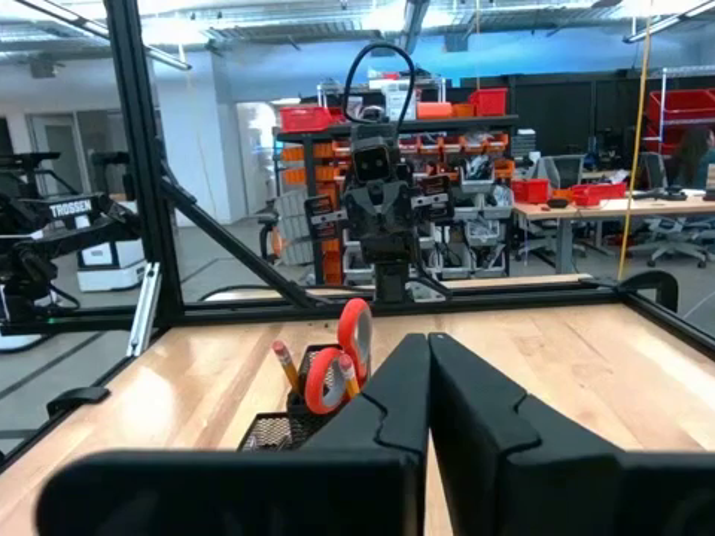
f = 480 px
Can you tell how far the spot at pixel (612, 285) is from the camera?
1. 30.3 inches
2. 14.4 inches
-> 1.
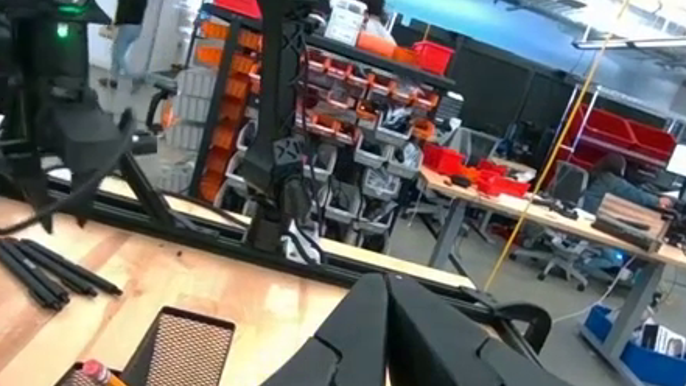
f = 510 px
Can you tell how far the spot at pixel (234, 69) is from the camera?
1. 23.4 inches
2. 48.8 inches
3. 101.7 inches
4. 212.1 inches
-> 3.
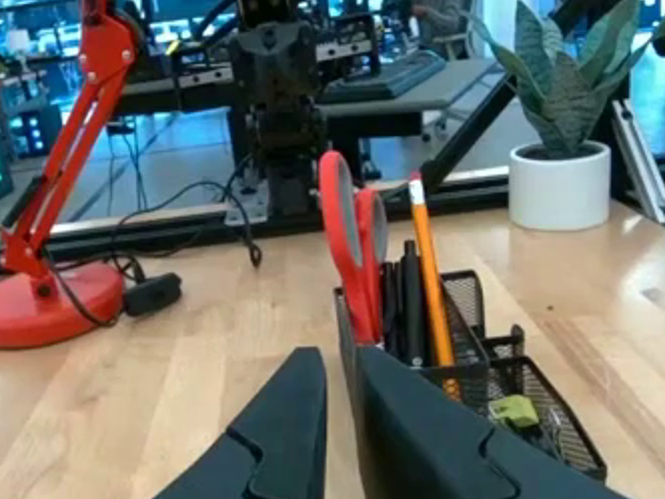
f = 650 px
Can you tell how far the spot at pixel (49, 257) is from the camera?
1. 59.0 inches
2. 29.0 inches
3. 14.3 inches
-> 2.
